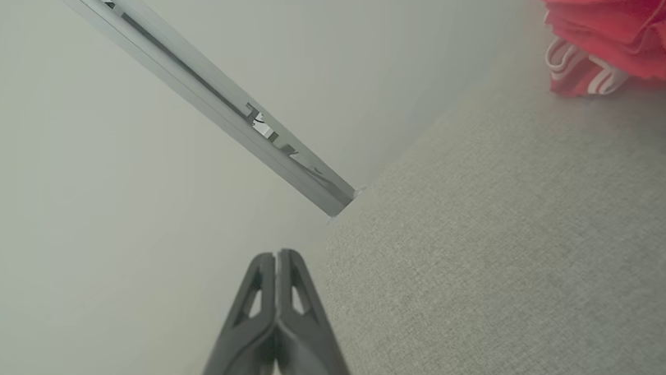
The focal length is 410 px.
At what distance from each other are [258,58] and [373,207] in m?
0.347

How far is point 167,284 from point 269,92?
0.435 metres

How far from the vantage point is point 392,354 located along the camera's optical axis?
0.253 meters

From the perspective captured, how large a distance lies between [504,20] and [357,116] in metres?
0.253

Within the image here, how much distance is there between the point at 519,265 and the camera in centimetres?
23.1

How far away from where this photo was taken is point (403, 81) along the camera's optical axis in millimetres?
664

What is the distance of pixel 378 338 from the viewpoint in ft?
0.888

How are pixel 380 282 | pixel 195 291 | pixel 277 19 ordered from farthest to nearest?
pixel 195 291 → pixel 277 19 → pixel 380 282

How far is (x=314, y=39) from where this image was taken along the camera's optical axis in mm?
620

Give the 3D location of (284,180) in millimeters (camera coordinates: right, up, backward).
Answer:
(-88, 13, -710)

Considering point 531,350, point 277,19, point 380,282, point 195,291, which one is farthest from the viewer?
point 195,291

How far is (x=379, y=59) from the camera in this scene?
645mm

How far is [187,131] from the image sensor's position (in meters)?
0.652

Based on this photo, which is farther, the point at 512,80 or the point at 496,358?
the point at 512,80

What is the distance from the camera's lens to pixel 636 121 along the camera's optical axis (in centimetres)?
23.8

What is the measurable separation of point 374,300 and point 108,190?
0.572 meters

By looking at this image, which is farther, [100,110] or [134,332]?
[134,332]

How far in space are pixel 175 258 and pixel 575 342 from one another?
696 millimetres

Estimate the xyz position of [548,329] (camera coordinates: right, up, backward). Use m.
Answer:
(0.097, -0.065, -0.197)

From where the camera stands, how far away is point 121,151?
2.119 feet

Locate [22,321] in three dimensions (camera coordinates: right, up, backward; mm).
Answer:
(-646, -281, -739)

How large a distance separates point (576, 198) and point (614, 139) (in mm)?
41

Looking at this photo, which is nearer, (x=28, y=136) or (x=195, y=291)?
(x=28, y=136)
